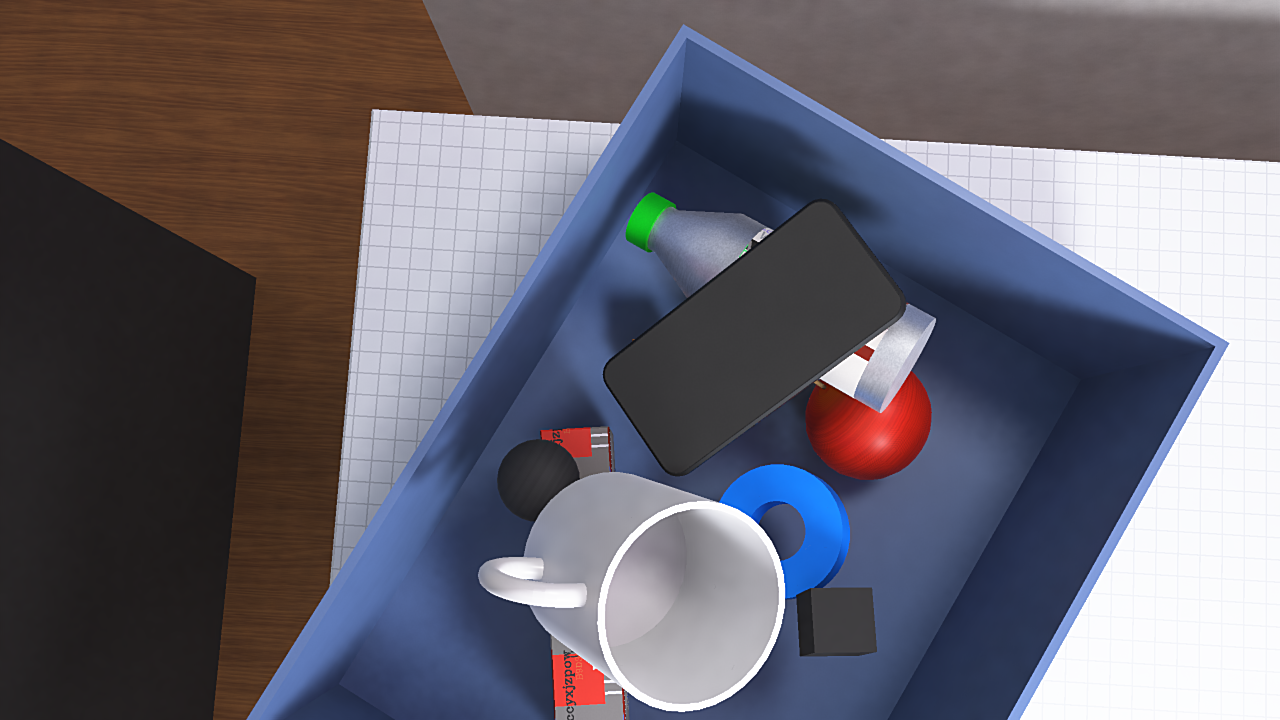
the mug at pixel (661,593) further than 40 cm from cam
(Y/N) Y
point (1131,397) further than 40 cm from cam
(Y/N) Y
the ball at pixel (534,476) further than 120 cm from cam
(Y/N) N
